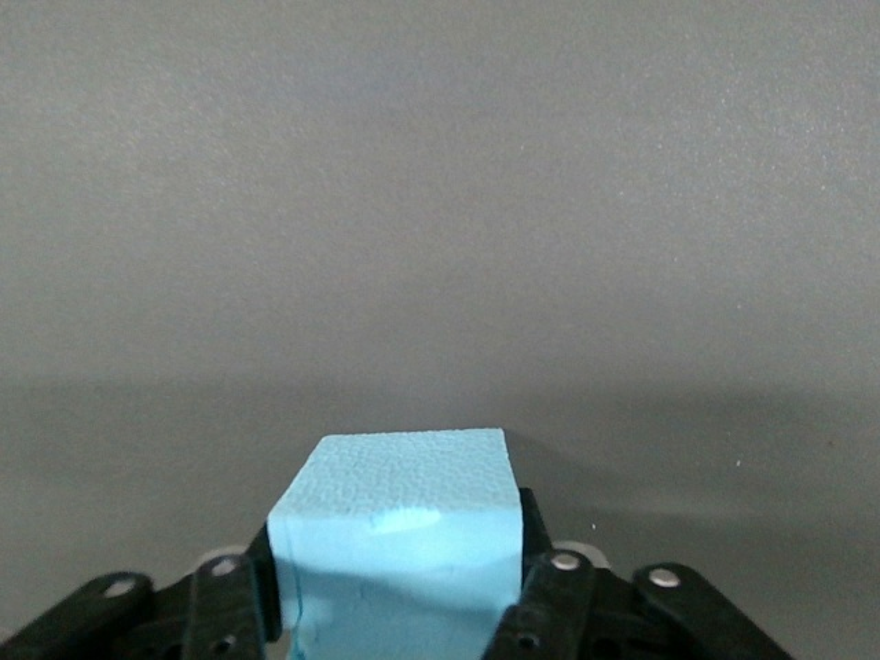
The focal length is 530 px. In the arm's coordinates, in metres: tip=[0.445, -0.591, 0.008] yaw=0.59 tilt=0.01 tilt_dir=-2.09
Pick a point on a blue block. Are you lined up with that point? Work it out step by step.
Blue block: pixel (396, 543)
Going straight down, the gripper lands at: (410, 537)
Offset right in the image ≈ 0.000 m
Offset up in the image ≈ 0.018 m
Image right, in the arm's axes = (cos(yaw), sin(yaw)) = (cos(0.59), sin(0.59)) = (0.831, 0.556)
Image up, in the arm's axes = (-sin(yaw), cos(yaw)) = (-0.556, 0.831)
Move = offset right · image right + offset up · image up = 0.000 · (0.831, 0.556) + 0.018 · (-0.556, 0.831) = (-0.010, 0.015) m
New position = tip + move = (0.445, -0.591) + (-0.010, 0.015) = (0.435, -0.576) m
Distance to move = √((-0.010)² + 0.015²) = 0.018 m
Lined up (within 0.02 m)? 0.018 < 0.02, so yes
